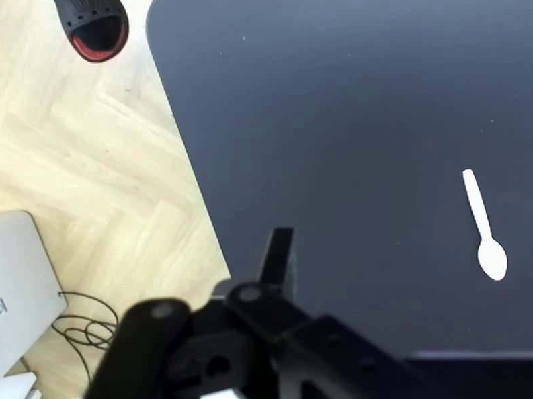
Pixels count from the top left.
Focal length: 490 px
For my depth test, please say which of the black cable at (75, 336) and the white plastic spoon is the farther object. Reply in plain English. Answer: The black cable is the more distant one.
